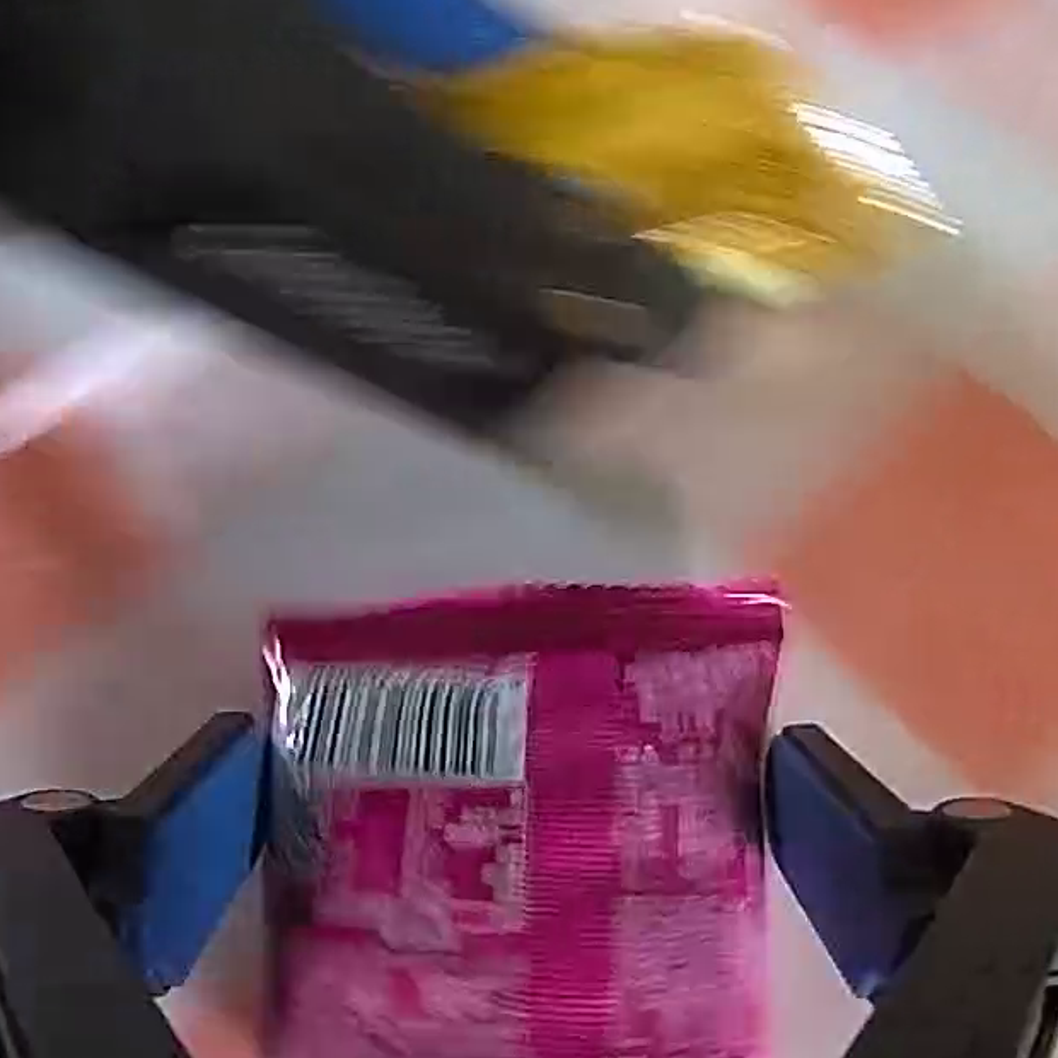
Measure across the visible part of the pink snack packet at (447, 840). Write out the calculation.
Real size ≈ 4.9 cm
Endpoints: (272, 841), (760, 839)
Size in pixels = √((760 - 272)² + (841 - 839)²) = 488 px
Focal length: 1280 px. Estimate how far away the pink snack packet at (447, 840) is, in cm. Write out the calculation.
Depth = focal length × real size / size in pixels = 1280 × 4.9 / 488 = 12.9 cm
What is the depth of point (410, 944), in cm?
12.0
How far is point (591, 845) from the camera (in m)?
0.121
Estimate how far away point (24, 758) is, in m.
0.169
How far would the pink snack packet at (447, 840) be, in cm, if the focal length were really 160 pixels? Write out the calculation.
Depth = focal length × real size / size in pixels = 160 × 4.9 / 488 = 1.6 cm
